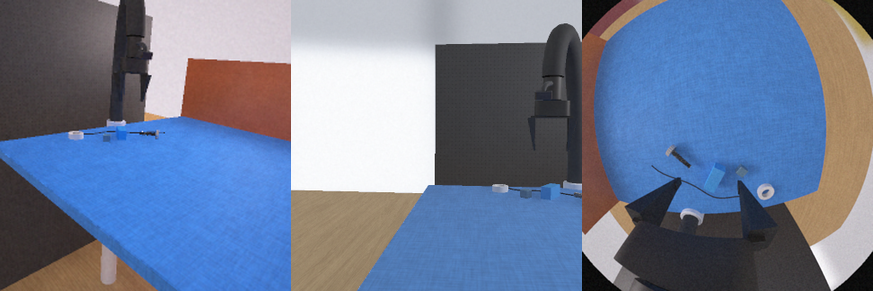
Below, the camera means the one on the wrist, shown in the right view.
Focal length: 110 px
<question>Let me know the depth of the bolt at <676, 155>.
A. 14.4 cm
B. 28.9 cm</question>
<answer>B</answer>
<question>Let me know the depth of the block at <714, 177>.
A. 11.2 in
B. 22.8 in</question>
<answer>A</answer>
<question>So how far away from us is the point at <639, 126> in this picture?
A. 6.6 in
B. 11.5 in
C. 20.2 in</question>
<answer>B</answer>
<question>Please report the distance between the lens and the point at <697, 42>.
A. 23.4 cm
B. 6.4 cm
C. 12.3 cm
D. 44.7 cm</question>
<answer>A</answer>
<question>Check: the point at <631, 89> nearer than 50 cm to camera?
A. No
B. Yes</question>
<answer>B</answer>
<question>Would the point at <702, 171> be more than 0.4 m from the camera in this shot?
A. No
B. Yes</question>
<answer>A</answer>
